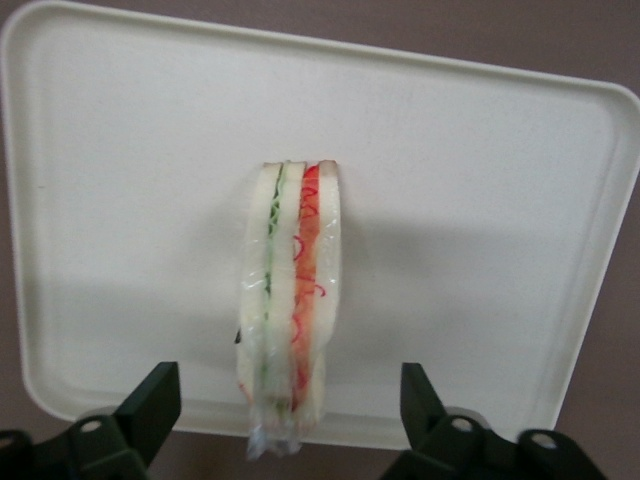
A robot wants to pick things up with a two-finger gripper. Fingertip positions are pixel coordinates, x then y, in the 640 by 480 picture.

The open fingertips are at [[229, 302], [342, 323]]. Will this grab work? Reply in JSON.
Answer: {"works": true}

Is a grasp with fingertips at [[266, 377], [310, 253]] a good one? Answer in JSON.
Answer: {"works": false, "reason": "too_narrow"}

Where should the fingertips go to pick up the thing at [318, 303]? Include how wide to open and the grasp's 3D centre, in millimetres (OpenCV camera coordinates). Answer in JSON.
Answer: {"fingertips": [[224, 306], [349, 320]], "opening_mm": 69, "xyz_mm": [-19, 37, 213]}

